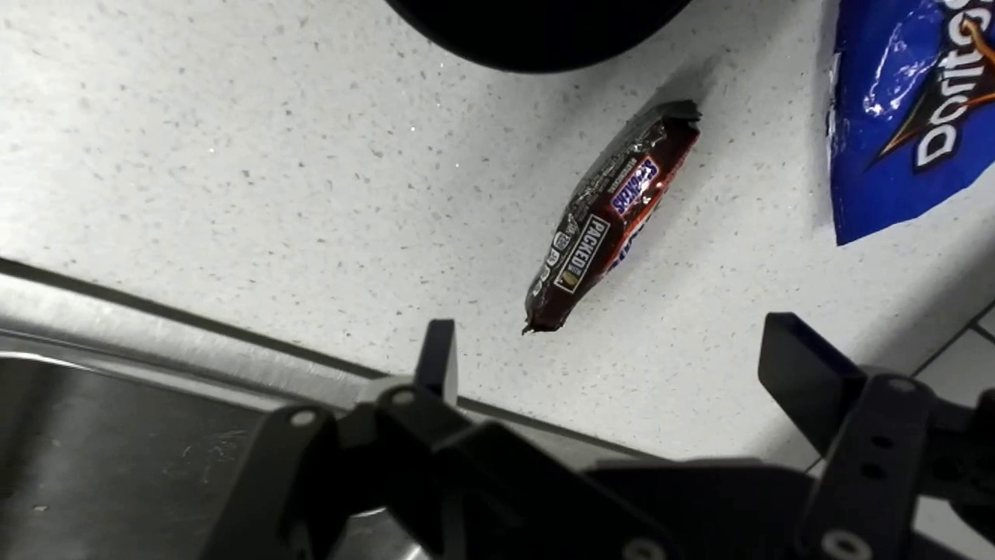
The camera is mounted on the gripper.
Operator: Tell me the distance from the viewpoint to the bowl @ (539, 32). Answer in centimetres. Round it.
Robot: About 17 cm
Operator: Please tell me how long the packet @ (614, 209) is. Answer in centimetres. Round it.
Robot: About 12 cm
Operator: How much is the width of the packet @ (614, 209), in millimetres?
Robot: About 32 mm
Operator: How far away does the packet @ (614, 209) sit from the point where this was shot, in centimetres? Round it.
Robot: About 24 cm
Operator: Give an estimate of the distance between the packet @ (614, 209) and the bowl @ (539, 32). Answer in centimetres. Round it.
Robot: About 9 cm
